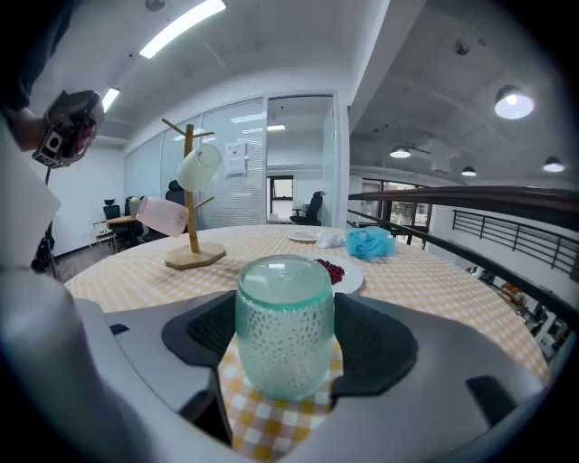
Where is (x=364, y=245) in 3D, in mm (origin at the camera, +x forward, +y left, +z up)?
(309, -189, -43)

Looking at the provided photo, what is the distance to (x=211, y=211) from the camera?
1.98m

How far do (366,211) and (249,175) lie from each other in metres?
4.50

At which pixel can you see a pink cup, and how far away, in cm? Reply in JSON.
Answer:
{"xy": [164, 216], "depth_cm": 23.1}

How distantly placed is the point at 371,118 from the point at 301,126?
1.95 meters

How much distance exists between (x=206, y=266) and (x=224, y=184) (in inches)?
73.92

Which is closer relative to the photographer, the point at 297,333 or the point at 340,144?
the point at 297,333

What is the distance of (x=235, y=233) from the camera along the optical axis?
55.7 centimetres

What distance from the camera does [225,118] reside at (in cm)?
159.9

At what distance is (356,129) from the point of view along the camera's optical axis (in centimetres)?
333.1

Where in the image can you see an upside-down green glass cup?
[285,326]

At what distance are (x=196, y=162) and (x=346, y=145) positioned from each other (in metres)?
1.73

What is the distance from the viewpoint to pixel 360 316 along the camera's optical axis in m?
0.06

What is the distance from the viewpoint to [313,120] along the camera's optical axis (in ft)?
10.25

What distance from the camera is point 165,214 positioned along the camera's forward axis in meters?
0.23

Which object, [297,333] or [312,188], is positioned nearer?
[297,333]

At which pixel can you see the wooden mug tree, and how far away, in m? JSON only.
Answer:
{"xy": [191, 194], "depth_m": 0.291}

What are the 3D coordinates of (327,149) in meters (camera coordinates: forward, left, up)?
(1.984, -0.644, 1.271)

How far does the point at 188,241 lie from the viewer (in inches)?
17.03

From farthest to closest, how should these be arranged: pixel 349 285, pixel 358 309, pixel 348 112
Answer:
pixel 348 112, pixel 349 285, pixel 358 309

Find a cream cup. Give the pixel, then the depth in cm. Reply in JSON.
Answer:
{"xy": [200, 167], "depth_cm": 23.0}
